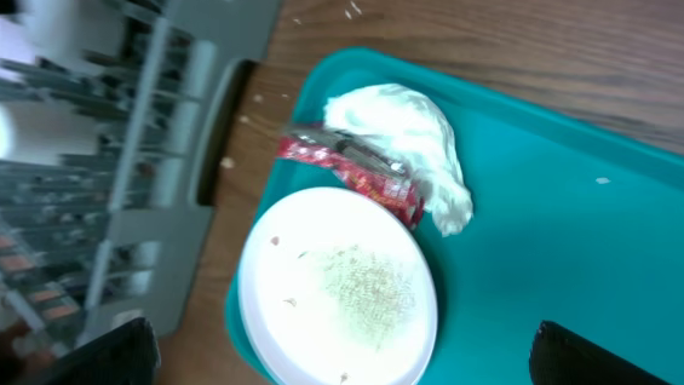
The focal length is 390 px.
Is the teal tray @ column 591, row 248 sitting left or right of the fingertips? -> Right, as far as I can tell.
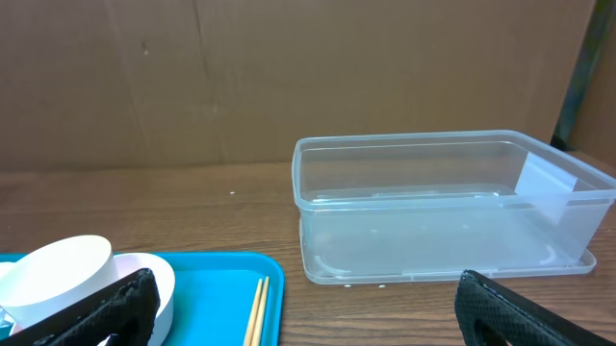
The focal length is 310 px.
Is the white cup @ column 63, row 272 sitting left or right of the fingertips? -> Left, as far as I can tell.
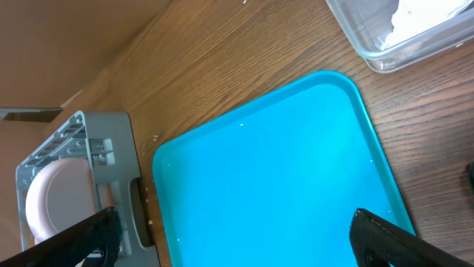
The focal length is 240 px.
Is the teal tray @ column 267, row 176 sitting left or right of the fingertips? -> Right, as far as I can tell.
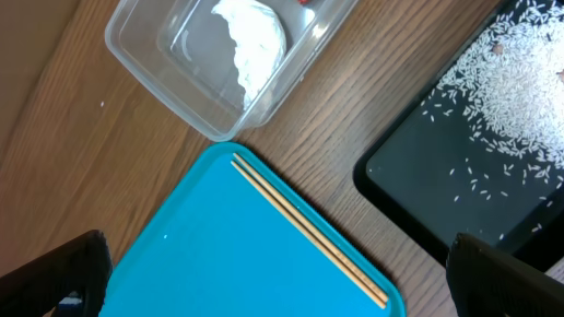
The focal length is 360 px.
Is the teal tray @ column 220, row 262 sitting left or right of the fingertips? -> Left, as far as I can tell.
